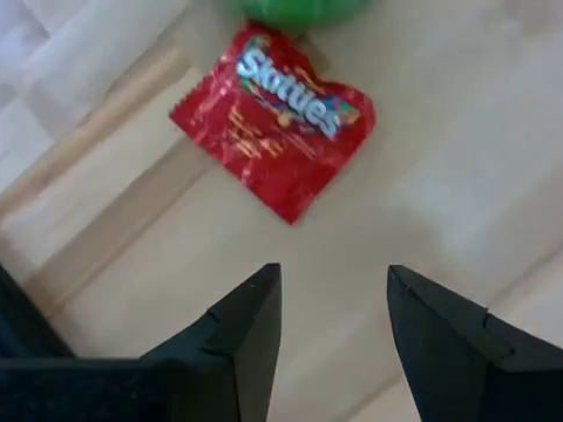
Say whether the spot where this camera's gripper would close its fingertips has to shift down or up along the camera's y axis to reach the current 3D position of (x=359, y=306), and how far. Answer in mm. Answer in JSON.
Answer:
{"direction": "down", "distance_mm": 28}

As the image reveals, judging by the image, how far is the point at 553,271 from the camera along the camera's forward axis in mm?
178

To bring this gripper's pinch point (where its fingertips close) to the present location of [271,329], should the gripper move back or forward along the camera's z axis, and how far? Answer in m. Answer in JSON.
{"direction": "back", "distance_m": 0.022}

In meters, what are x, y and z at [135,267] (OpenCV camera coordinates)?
(-0.076, 0.030, 0.203)

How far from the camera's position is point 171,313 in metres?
0.20

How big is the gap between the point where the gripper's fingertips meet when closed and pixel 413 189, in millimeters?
96

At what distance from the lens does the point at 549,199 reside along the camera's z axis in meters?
0.18

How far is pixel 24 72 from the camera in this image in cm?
20.8

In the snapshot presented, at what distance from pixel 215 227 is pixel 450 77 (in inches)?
5.49

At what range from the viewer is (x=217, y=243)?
19.7 cm

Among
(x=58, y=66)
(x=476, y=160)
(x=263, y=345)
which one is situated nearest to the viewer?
(x=263, y=345)

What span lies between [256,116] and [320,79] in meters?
0.04

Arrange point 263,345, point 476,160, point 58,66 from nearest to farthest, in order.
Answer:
point 263,345 → point 476,160 → point 58,66

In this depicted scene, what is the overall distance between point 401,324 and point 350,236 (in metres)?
0.10

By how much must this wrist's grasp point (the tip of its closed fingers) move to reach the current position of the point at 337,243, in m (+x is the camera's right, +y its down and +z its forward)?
(0.012, -0.004, 0.082)

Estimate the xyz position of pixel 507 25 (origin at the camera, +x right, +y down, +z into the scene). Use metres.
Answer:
(0.110, -0.090, 0.179)

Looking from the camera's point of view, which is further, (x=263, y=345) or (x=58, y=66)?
(x=58, y=66)

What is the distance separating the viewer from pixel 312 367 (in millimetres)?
193

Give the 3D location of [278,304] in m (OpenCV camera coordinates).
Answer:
(-0.001, 0.023, 0.094)

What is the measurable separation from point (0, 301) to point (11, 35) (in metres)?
0.14

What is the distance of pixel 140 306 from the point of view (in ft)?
0.67

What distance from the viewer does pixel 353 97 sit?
0.592 ft

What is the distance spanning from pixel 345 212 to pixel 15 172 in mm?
177

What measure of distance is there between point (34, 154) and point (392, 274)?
19.9cm

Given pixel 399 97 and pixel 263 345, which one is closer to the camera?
pixel 263 345

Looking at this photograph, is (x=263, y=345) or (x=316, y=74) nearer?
(x=263, y=345)

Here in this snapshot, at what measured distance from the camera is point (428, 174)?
184 mm
